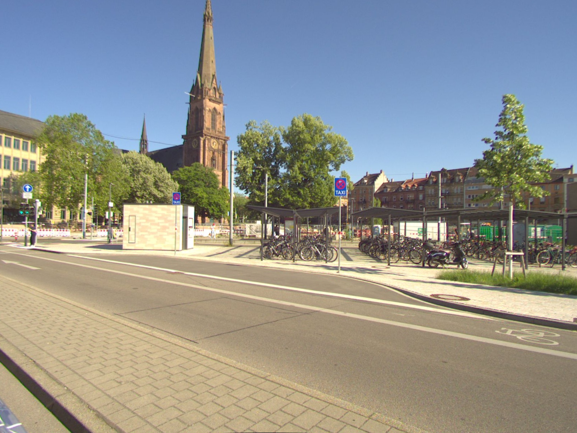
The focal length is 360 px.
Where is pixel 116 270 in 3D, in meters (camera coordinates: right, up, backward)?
(-6.12, -1.87, -12.50)

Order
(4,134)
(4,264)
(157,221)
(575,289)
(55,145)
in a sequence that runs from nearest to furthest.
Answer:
(575,289) < (4,264) < (157,221) < (55,145) < (4,134)

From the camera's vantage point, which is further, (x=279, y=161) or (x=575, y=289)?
(x=279, y=161)

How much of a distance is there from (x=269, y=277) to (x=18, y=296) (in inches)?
262

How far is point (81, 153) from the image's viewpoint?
196 ft

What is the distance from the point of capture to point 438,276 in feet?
41.0

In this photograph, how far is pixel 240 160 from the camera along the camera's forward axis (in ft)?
203

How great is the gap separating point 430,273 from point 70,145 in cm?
6420

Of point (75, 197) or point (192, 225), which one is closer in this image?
point (192, 225)

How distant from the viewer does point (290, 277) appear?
11.3 m

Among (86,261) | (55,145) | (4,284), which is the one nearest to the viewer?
(4,284)

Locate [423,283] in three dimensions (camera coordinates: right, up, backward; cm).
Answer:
(397, -190, -1081)

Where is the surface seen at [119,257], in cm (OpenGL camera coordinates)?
(-869, -203, -1802)

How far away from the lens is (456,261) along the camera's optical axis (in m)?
19.3

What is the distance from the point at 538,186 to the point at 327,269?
287 inches

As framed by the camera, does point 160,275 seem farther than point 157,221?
No

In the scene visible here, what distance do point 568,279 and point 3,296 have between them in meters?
14.1

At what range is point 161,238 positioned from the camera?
857 inches

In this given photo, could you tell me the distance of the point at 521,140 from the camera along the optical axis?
1159cm

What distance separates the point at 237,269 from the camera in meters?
13.3

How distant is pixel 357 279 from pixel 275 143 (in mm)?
56680

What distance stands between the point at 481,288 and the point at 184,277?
8535mm

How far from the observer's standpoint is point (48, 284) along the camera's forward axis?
870 centimetres
